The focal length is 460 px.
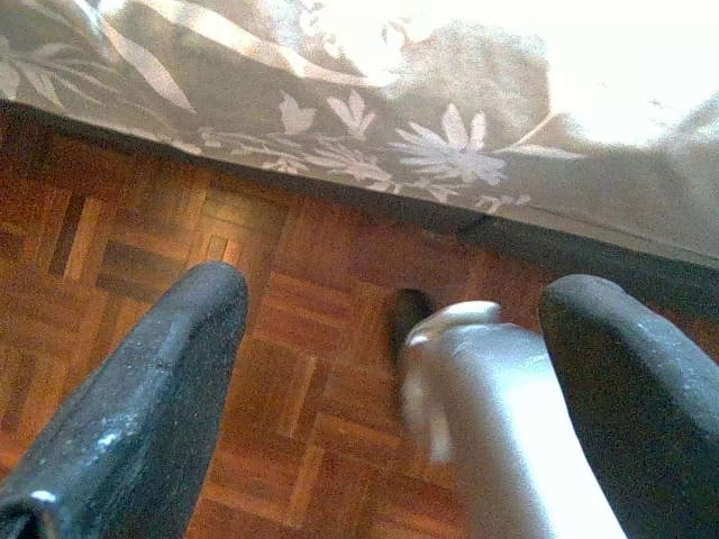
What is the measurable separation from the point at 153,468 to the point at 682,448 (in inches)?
2.79

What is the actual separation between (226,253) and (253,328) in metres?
0.121

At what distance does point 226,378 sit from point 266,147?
304 mm

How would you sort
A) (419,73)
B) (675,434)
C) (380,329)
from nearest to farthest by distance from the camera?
(675,434)
(419,73)
(380,329)

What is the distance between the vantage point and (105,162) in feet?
2.247

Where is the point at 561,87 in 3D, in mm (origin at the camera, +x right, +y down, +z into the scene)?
(102, -92, 229)

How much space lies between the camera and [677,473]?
6.2cm

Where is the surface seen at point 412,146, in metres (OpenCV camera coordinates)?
(0.035, -0.081, 0.302)

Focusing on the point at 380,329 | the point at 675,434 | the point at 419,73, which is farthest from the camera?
the point at 380,329

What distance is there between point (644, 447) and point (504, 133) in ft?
0.730

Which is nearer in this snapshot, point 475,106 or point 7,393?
point 475,106

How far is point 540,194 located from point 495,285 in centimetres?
35.8

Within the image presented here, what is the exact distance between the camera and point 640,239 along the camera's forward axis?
32.2 cm

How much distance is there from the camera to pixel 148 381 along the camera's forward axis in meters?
0.061

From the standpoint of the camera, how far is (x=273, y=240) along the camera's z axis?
0.677m

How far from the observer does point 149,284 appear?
27.09 inches

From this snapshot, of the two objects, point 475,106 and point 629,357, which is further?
point 475,106

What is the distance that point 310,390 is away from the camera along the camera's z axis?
680mm

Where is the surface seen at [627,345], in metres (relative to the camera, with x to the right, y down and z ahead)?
(0.043, 0.013, 0.073)

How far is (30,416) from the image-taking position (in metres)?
0.704

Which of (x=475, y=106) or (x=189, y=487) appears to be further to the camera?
(x=475, y=106)

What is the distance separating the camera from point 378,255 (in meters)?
0.671

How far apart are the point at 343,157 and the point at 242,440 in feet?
1.699
